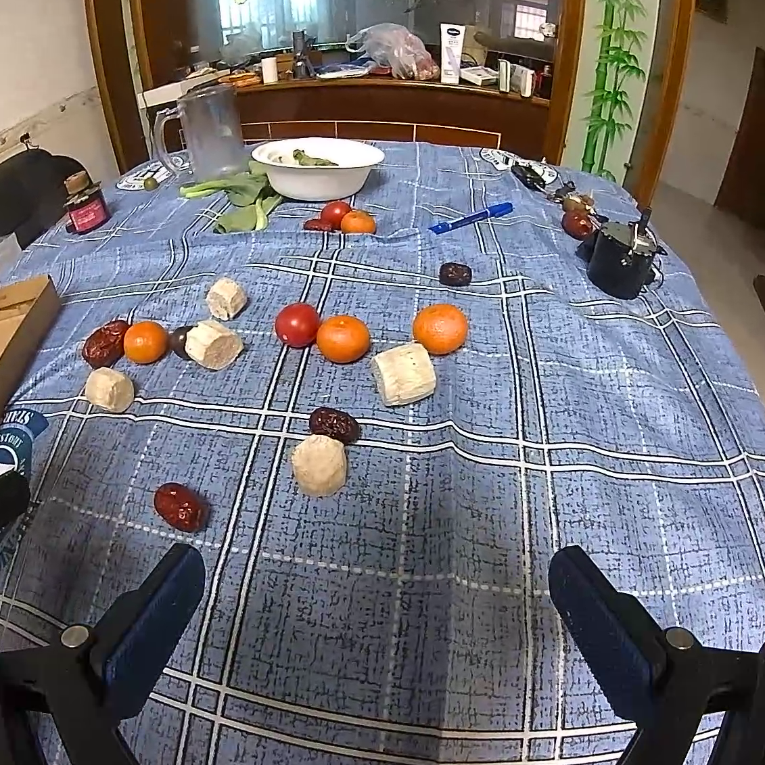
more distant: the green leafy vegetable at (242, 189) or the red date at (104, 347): green leafy vegetable
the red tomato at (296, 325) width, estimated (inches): 1.2
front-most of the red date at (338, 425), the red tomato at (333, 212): red date
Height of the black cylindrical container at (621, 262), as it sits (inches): 2.3
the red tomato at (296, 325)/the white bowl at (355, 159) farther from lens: white bowl
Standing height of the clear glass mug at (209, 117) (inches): 5.4
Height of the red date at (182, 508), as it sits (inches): 0.6
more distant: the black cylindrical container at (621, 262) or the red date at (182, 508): black cylindrical container
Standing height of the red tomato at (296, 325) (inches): 0.9
